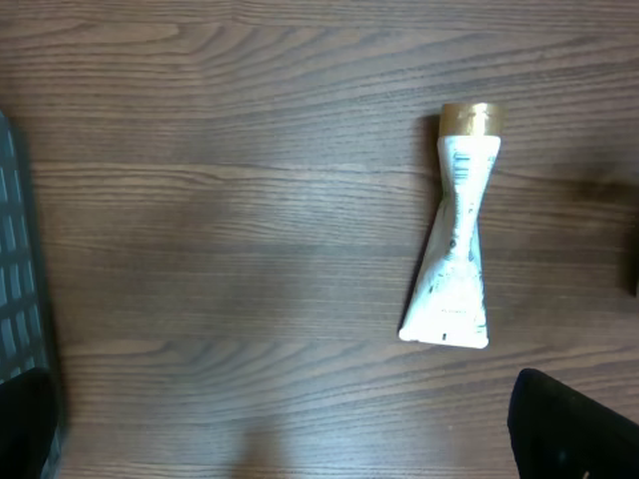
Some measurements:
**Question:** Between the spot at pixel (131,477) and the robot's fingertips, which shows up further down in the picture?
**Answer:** The spot at pixel (131,477) is further down in the picture.

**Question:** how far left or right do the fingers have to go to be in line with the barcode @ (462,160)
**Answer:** 5.7 inches to the right, approximately.

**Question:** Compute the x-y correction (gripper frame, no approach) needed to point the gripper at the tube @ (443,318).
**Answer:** Go 5.8 inches to the right and 6.1 inches down.

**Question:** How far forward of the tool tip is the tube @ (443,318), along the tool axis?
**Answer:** Roughly 9.4 inches.

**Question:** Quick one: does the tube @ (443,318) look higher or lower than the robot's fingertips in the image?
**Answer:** The tube @ (443,318) is higher in the image.

